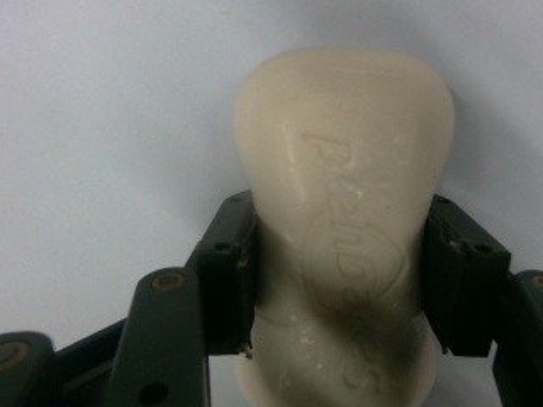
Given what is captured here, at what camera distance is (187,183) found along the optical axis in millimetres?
112

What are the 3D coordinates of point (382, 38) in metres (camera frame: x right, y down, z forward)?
(0.032, -0.047, 0.102)

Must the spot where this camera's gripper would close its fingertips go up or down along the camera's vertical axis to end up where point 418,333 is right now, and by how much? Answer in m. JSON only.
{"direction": "down", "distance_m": 0.021}

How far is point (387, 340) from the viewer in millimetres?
71

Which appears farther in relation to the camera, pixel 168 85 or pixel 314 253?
pixel 168 85

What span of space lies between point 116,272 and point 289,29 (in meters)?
0.089

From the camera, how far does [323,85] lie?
68 mm

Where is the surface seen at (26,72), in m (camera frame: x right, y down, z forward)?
(-0.070, -0.038, 0.110)

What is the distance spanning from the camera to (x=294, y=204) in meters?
0.068

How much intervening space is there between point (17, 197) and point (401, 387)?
0.118 meters

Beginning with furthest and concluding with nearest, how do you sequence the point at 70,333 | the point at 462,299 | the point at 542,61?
the point at 70,333, the point at 542,61, the point at 462,299

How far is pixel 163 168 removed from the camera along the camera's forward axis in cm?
11.2

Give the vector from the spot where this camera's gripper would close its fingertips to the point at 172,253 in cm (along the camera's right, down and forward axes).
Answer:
(-4.7, 0.9, 0.4)

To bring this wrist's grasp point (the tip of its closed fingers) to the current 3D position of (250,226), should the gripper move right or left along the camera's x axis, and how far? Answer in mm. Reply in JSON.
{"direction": "left", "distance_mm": 21}

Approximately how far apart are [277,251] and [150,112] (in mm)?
62

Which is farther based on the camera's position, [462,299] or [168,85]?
[168,85]

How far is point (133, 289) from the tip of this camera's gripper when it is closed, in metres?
0.063

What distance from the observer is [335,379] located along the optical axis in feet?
0.236

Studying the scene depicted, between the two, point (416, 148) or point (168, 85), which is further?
point (168, 85)

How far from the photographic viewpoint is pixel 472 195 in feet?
0.352

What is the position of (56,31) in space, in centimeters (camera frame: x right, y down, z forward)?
(-6.0, -4.9, 10.8)

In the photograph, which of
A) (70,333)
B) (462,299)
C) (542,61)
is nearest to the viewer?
(462,299)

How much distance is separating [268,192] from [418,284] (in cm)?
3.8

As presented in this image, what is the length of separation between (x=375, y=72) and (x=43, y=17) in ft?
0.315

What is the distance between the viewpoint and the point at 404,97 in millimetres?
65

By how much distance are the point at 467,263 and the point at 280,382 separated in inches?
1.75

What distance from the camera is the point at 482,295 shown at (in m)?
0.066
